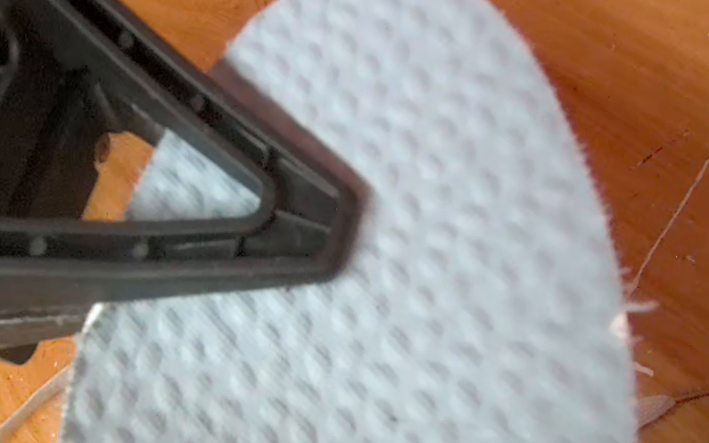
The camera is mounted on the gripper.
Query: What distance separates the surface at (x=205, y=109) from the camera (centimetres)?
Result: Depth: 10.6 cm.
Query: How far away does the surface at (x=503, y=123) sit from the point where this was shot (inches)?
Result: The depth is 4.0 in.
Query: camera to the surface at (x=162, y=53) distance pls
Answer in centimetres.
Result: Looks like 10.3 cm.
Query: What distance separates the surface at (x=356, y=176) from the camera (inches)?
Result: It's about 4.0 in away.
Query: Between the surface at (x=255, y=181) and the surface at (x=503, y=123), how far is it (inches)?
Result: approx 1.6 in
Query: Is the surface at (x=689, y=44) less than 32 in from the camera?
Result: Yes
